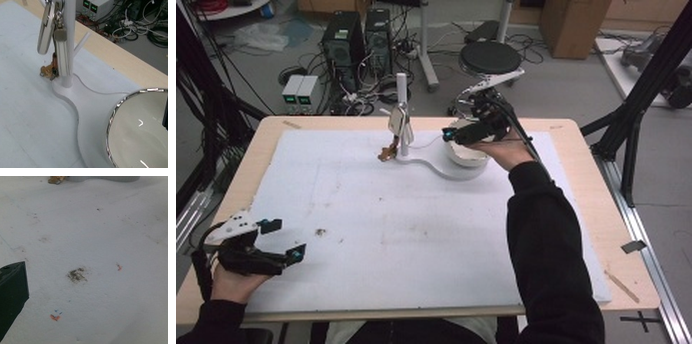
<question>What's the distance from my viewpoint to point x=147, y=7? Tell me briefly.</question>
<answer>The camera is 153.6 cm from point x=147, y=7.</answer>
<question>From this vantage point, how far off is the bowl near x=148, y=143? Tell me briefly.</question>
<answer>The bowl near x=148, y=143 sits about 28.0 cm away.</answer>
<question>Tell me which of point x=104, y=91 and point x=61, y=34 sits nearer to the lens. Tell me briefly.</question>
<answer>I'd say point x=61, y=34.</answer>
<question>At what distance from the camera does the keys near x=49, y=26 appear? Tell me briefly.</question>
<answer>I'd estimate 20.9 cm.</answer>
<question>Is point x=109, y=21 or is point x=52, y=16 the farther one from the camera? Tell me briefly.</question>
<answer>That would be point x=109, y=21.</answer>
